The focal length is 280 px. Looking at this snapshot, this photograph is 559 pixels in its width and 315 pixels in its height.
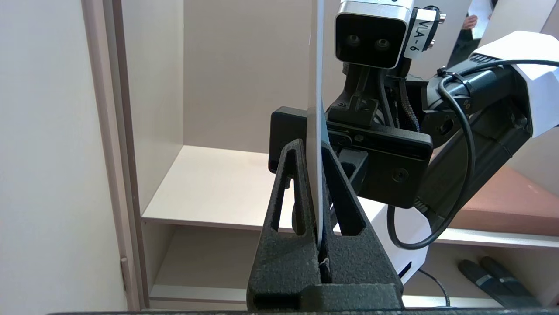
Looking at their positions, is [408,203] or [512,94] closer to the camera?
[408,203]

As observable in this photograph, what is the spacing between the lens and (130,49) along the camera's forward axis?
0.55 metres

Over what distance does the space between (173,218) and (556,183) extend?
123.1 cm

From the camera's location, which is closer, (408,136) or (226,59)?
(408,136)

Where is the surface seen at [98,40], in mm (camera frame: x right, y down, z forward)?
(-301, -204, 473)

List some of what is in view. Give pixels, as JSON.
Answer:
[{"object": "sign", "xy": [315, 88]}]

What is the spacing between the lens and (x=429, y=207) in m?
0.40

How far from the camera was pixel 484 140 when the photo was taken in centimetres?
36.0

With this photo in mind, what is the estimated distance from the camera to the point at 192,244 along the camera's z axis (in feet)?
3.31

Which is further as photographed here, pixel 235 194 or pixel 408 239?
pixel 235 194

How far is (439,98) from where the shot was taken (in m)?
0.28

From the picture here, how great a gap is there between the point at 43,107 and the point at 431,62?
3.586 feet

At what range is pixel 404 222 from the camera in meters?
0.40

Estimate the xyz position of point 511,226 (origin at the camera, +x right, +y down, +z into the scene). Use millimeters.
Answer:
(710, 196, 854)

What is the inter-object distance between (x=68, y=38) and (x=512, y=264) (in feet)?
4.62

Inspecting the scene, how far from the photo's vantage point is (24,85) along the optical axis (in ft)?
1.13

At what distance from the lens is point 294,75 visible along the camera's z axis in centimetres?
97.6

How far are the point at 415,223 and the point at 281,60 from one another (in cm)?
72.1
